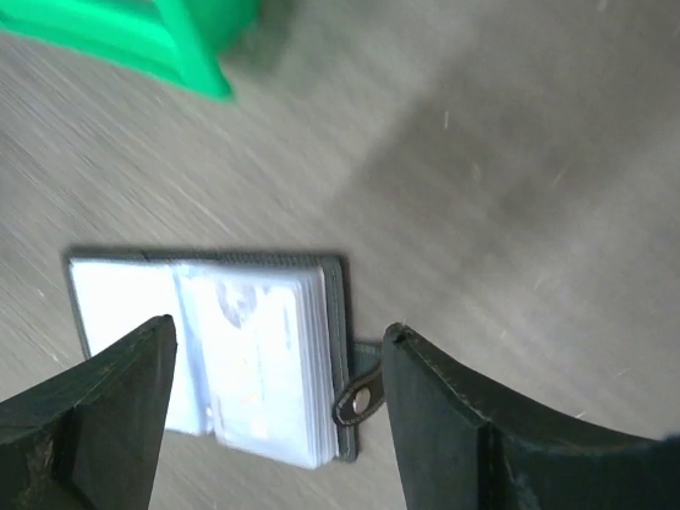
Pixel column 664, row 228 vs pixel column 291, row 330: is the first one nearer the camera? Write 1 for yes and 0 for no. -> 1
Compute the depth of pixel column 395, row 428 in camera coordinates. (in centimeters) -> 13.0
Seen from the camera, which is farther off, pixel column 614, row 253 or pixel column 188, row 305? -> pixel column 188, row 305
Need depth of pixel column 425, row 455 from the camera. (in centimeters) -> 10.3
